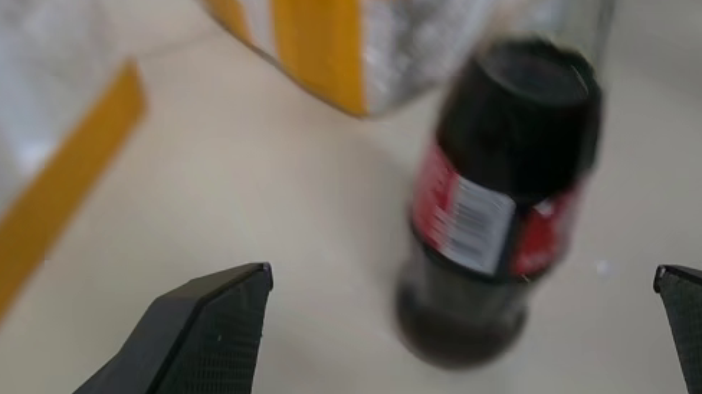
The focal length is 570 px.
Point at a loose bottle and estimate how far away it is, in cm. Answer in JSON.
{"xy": [505, 209], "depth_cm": 15.9}
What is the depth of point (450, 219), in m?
0.168
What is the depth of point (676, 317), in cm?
9.6
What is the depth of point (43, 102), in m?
0.224
